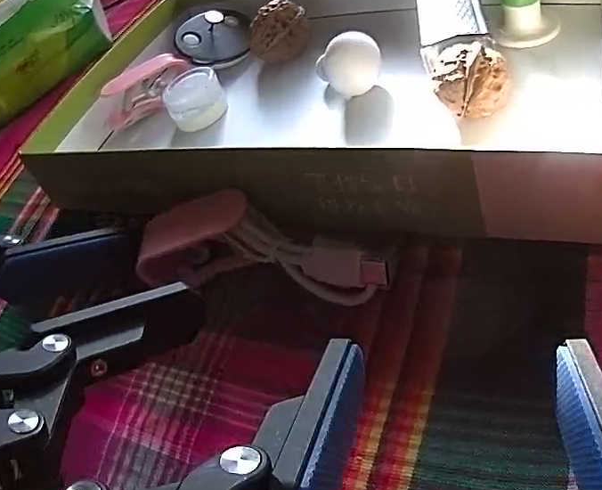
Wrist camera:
Depth reading at the pink pouch at pixel column 191, row 229? [centimetres]
~15.9 cm.
Which sits in front relative to the camera, the spot at column 435, row 296 or the spot at column 165, row 272?
The spot at column 435, row 296.
Guess how far the shallow green-sided box at pixel column 280, row 189 is from the lens. [centimetres]
~15.4 cm.
Looking at this photo, what's the depth of the spot at column 128, row 213? [centimetres]
~20.1 cm.
